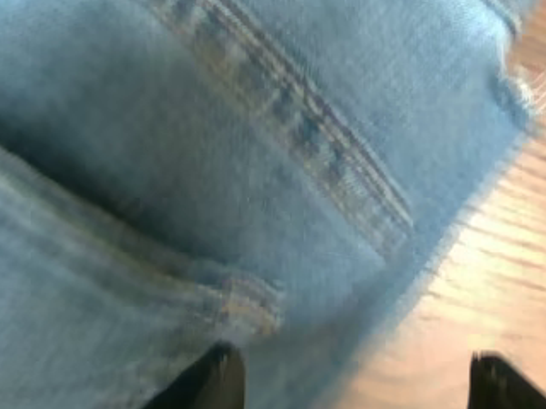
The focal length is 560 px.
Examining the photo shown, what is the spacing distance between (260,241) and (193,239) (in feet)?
0.04

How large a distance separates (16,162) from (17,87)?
1.3 cm

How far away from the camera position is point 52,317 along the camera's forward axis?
0.11 meters

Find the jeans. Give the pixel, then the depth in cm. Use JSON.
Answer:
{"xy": [69, 75], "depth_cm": 10.2}

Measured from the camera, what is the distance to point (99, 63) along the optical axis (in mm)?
102

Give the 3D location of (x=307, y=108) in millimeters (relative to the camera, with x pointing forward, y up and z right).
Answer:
(109, 19, 7)

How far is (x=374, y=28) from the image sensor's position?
10.7 centimetres

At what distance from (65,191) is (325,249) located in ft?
0.17

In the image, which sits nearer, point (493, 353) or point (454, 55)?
point (454, 55)

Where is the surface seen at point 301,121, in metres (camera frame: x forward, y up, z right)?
(0.109, 0.016, 0.006)

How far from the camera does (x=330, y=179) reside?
11.3 cm

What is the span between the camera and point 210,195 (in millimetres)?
111

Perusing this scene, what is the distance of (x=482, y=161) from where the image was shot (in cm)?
15.8

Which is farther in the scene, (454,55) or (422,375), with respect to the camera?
(422,375)

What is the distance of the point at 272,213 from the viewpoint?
115 millimetres

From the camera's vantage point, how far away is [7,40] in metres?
0.10
